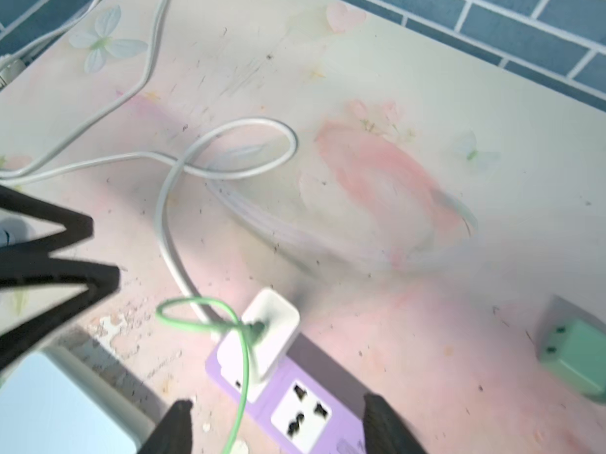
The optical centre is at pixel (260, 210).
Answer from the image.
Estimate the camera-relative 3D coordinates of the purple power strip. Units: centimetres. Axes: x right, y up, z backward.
[4.9, -14.9, -23.6]
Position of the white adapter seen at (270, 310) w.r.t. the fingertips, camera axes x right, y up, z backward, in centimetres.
[0.0, -0.4, -12.5]
